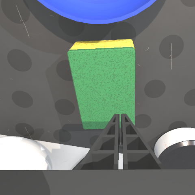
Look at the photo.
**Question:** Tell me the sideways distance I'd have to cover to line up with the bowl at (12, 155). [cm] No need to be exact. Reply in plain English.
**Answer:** Relative to the jaws, the side-to-side position of the bowl at (12, 155) is 18 centimetres left.

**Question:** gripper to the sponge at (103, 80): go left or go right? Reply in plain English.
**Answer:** Measured against the claw, the sponge at (103, 80) lies left.

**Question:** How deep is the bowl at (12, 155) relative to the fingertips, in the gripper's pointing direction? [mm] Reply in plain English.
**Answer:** Only counting the approach direction, the bowl at (12, 155) is forward of the fingertip plane by 100 millimetres.

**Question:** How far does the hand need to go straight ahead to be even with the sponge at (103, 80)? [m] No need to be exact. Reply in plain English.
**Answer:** The forward offset of the sponge at (103, 80) from the gripper's fingertips along the gripper's pointing direction is 0.06 metres.

